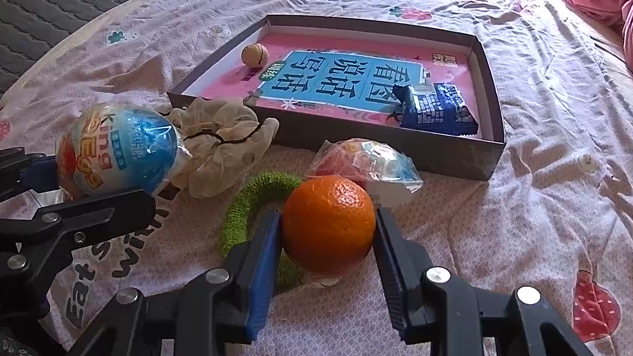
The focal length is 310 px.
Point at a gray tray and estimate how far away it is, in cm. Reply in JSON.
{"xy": [490, 88], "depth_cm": 27.1}
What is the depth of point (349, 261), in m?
0.10
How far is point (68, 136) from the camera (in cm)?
10.3
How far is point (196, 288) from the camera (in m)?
0.07
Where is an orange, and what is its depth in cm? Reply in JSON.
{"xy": [328, 225], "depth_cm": 10.2}
